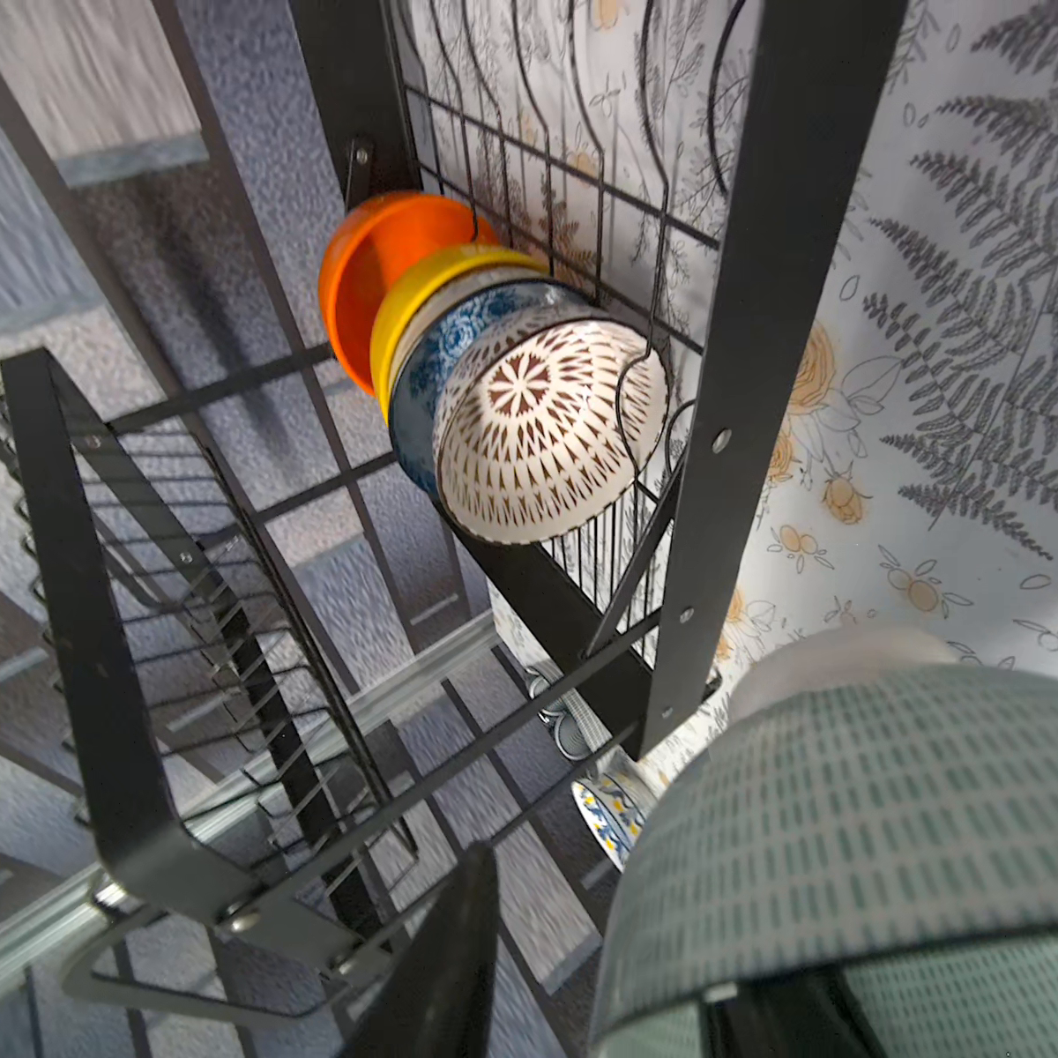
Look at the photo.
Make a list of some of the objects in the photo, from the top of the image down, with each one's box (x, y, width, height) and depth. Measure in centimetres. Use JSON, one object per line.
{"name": "orange bowl", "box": [318, 191, 180, 205], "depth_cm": 30.3}
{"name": "yellow bowl", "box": [369, 242, 170, 172], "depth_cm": 25.6}
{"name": "yellow bowl", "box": [377, 264, 170, 157], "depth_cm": 24.3}
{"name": "blue patterned bowl", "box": [388, 279, 197, 217], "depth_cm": 24.7}
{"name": "white brown patterned bowl", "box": [435, 317, 233, 227], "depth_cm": 31.3}
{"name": "blue patterned bowl", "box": [571, 776, 74, 94], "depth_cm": 63.5}

